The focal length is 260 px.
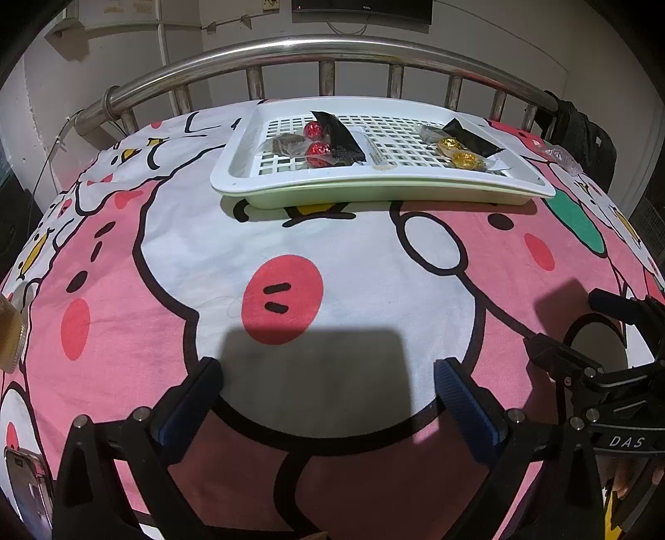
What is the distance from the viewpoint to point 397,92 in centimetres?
39.3

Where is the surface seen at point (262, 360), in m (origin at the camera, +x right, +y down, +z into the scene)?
(-0.031, 0.035, 0.115)

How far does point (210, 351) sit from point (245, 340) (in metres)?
0.02

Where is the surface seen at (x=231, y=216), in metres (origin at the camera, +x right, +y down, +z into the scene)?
(-0.072, -0.052, 0.175)

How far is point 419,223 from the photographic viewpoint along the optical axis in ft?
0.57

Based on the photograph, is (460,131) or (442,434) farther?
(460,131)

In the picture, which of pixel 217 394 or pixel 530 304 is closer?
pixel 217 394

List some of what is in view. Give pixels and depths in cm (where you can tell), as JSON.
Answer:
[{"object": "black packet", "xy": [337, 137], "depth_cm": 18.3}, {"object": "tray", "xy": [233, 166], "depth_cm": 16.8}, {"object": "metal rail", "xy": [291, 46]}, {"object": "cartoon-print sheet", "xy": [333, 258], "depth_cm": 15.3}]

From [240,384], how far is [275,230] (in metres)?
0.10

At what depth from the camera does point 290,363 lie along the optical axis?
11.5cm

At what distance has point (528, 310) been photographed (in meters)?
0.13

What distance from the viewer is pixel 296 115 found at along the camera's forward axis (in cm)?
29.9

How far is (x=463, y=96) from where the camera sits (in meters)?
0.39

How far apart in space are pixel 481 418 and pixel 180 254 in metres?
0.18

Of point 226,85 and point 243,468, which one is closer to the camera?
point 243,468

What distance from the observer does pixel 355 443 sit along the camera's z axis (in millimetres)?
91

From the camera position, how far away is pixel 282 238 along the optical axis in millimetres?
162

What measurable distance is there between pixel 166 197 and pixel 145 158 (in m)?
0.15
